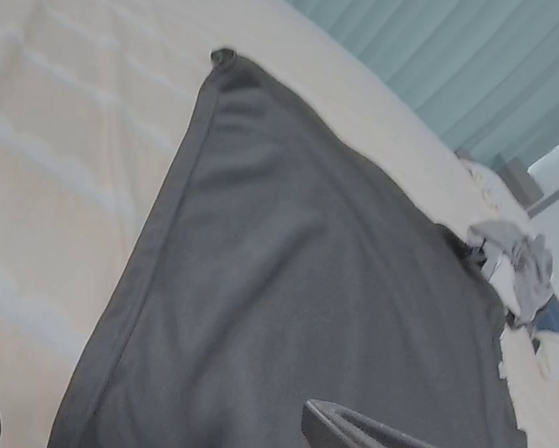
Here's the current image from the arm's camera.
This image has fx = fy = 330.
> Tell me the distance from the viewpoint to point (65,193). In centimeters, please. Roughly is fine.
14 cm
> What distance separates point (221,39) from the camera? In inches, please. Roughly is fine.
16 in
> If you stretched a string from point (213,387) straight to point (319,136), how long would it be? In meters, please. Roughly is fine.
0.31 m
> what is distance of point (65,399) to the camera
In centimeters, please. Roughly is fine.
10 cm
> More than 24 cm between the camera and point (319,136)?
Yep
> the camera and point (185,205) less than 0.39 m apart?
Yep
